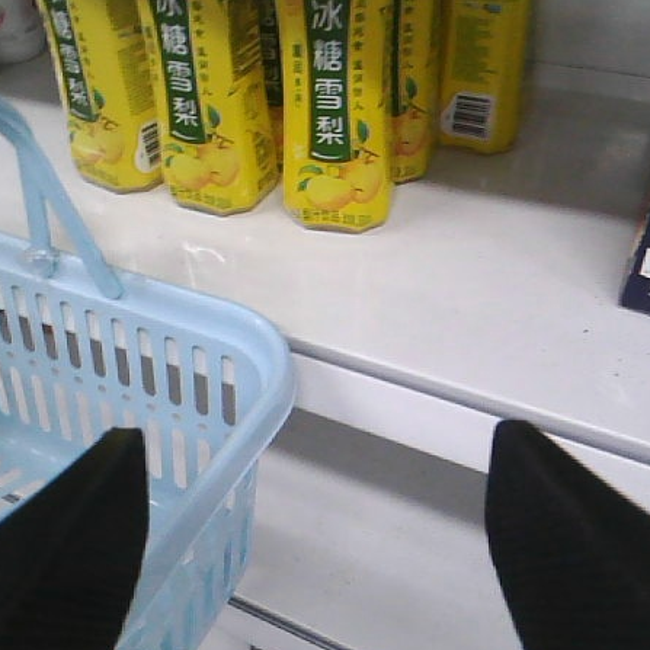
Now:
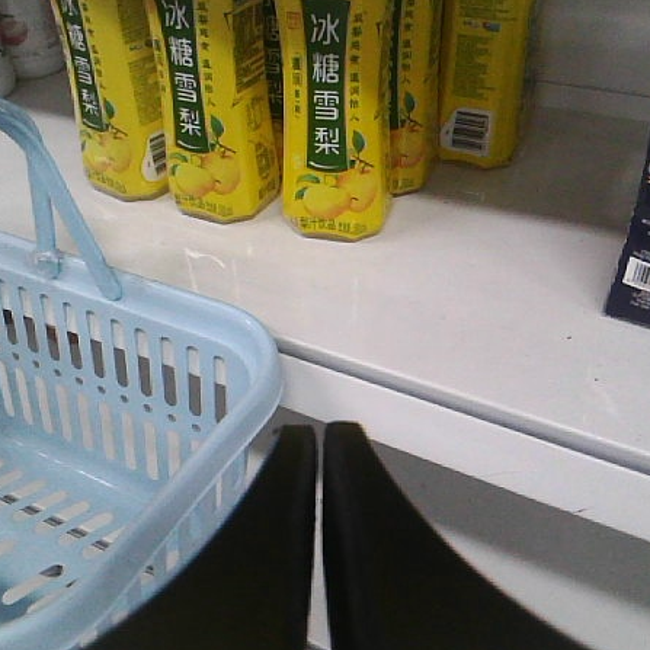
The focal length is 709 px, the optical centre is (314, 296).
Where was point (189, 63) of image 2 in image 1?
[183, 51]
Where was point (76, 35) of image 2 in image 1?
[61, 22]
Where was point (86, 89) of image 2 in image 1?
[73, 78]
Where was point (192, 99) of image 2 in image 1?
[187, 88]
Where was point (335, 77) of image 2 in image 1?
[337, 65]
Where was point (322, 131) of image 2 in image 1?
[324, 120]
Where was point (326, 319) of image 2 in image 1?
[334, 315]
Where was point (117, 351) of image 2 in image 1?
[118, 350]
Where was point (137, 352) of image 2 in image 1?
[139, 352]
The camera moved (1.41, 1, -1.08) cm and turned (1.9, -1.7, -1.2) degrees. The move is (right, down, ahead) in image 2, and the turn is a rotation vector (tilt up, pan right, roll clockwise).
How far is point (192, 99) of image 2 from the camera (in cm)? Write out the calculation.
Match in image 1: (187, 88)
Lens distortion: small
Corrected for the turn = (187, 88) rotated by (-1.9, 1.7, 1.2) degrees = (214, 112)
Shift in x = 214 − 192 = 22 px
Pixels from centre = 214 − 314 = -100 px
Depth = (focal length × move right − pixels from centre × move ahead) ÷ shift = (709 × 1.41 − (-100) × (-1.08)) ÷ 22 = (999.69 − 108) ÷ 22 = 891.69 ÷ 22 = 40.5 cm
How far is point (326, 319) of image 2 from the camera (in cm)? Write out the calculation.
Match in image 1: (334, 315)
Lens distortion: small
Corrected for the turn = (334, 315) rotated by (-1.9, 1.7, 1.2) degrees = (354, 339)
Shift in x = 354 − 326 = 28 px
Pixels from centre = 354 − 314 = 40 px
Depth = (focal length × move right − pixels from centre × move ahead) ÷ shift = (709 × 1.41 − 40 × (-1.08)) ÷ 28 = (999.69 − (-43.2)) ÷ 28 = 1042.89 ÷ 28 = 37.2 cm
